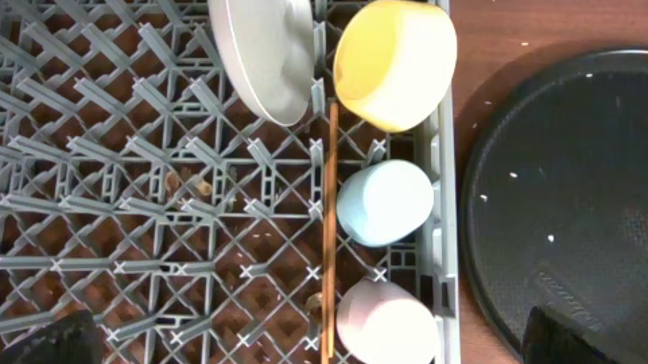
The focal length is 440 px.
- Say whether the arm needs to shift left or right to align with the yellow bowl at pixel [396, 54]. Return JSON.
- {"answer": "right"}
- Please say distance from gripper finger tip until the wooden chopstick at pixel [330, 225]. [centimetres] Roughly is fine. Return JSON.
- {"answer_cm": 33}
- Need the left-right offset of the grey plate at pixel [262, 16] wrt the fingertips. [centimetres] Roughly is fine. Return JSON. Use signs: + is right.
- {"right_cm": -5}
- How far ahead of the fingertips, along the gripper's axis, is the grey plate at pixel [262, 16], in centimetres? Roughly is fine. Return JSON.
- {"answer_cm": 35}
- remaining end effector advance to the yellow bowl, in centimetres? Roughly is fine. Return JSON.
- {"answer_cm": 28}
